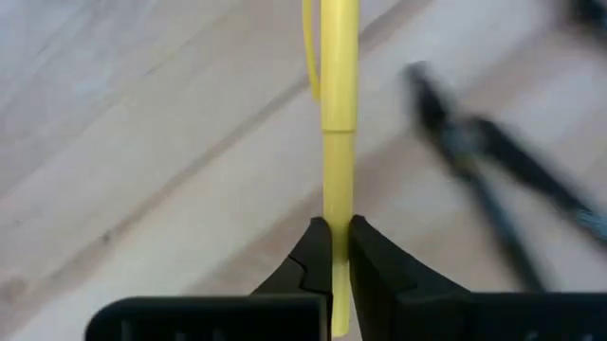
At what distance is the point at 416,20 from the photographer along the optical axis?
0.465 feet

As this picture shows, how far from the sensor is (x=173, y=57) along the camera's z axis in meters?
0.148

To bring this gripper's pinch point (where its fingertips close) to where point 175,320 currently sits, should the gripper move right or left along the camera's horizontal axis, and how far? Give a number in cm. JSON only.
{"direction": "left", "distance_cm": 2.5}

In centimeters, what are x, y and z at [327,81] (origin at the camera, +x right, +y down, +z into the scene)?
(0.6, -2.7, 8.9)

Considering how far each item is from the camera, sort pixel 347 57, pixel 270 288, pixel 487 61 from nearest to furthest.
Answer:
1. pixel 270 288
2. pixel 347 57
3. pixel 487 61

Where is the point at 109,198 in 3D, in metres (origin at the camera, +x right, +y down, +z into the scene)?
(-0.100, 0.013, 0.155)

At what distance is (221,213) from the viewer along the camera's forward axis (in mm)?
152

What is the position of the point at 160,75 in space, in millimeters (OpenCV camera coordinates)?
(-71, -48, 149)

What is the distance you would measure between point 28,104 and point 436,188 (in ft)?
0.677

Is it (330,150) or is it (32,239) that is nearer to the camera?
(330,150)

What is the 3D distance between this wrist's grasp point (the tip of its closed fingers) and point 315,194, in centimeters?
4.1

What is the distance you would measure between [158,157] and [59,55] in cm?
7.1

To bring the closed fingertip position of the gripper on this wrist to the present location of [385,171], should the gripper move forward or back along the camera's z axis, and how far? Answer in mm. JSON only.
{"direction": "forward", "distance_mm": 38}

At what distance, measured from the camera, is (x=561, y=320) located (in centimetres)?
3.6

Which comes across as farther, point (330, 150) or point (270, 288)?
point (330, 150)

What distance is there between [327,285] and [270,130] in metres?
0.099

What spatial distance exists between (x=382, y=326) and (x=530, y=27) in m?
0.152

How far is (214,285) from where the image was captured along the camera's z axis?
0.510 feet

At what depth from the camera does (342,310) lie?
102 mm

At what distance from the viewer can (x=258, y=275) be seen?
15.4 centimetres

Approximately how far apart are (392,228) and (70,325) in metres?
0.175

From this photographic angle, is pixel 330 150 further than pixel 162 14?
No

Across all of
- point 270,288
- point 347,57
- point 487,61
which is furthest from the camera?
point 487,61

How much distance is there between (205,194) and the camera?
0.499 feet

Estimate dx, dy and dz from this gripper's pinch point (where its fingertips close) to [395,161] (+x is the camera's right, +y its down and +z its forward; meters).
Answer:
(0.032, -0.025, 0.037)

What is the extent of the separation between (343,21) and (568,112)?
0.127 metres

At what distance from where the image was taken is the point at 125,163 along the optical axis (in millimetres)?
153
